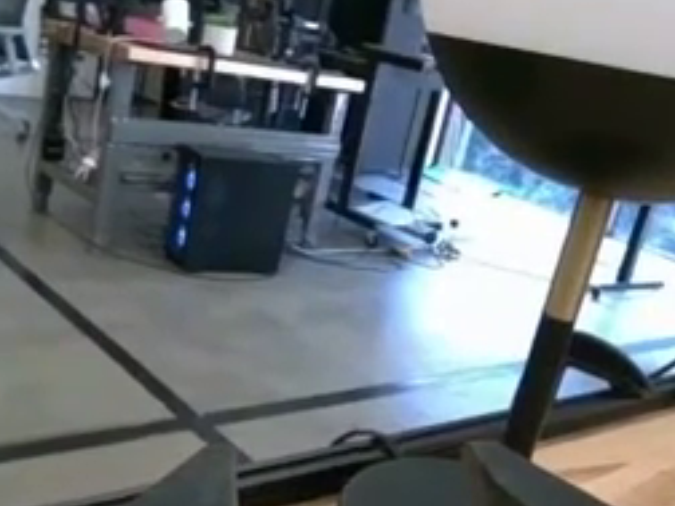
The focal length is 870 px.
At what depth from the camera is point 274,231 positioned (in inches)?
147.72

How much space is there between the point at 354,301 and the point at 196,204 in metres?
0.79

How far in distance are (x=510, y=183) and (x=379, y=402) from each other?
2865 mm

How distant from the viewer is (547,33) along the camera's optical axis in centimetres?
30.1

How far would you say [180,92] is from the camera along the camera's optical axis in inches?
152.88

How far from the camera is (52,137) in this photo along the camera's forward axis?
4.09 metres

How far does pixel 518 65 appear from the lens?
0.31 metres

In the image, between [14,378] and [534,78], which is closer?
[534,78]

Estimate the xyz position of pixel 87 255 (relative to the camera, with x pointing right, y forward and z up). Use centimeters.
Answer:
(-103.3, 352.4, -1.3)

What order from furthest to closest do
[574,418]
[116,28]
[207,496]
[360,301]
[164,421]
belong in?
[360,301], [116,28], [164,421], [574,418], [207,496]

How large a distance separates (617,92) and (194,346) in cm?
266.6

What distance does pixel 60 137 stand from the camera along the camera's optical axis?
4.11 m

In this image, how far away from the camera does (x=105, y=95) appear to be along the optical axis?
343.7 cm

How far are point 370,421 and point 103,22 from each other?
1.99 meters

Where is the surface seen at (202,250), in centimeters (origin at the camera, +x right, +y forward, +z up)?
(-56.9, 361.0, 0.7)

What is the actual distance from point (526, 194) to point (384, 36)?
1405 mm

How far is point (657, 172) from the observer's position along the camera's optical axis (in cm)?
32.3

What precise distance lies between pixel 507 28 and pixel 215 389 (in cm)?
237.4

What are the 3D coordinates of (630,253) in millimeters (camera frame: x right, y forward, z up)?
(1450, 4439, -10)

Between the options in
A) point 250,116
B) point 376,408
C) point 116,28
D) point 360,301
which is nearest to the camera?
point 376,408

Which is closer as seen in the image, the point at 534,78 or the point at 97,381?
the point at 534,78

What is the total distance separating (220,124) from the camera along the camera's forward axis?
3.75 meters
